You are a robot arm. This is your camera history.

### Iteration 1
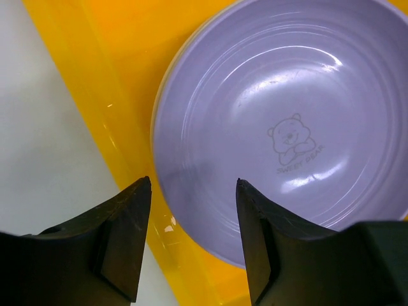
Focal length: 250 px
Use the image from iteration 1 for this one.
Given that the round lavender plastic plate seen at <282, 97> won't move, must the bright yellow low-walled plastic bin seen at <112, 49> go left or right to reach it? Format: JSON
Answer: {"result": "right"}
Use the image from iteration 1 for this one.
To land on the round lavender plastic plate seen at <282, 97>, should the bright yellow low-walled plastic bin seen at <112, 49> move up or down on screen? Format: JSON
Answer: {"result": "down"}

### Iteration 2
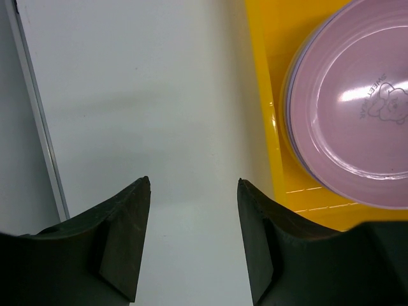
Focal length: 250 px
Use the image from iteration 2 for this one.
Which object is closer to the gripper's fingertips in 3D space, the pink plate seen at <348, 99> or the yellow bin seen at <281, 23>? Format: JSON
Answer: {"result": "pink plate"}
